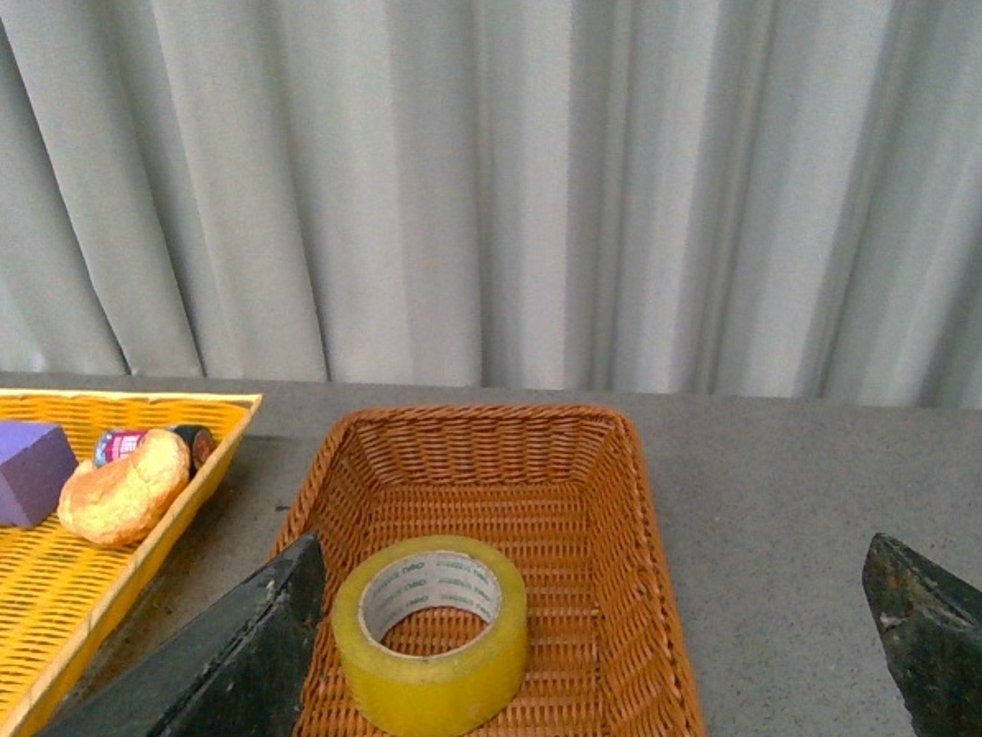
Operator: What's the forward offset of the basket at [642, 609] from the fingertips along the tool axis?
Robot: About 197 mm
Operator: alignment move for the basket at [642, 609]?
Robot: 59 mm right, 228 mm down
